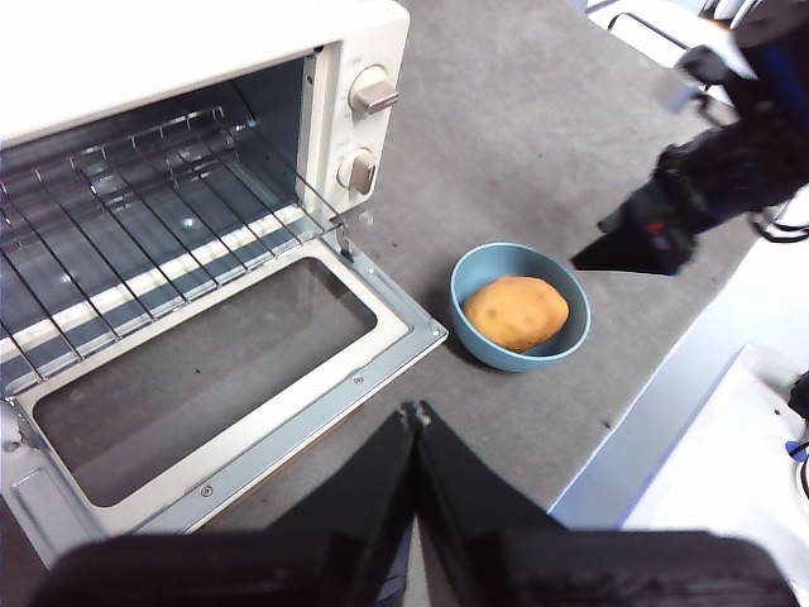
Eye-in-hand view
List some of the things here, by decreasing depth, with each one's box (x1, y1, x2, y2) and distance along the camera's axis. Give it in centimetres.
blue bowl: [450, 243, 590, 372]; 51.2 cm
white toaster oven: [0, 0, 446, 564]; 43.0 cm

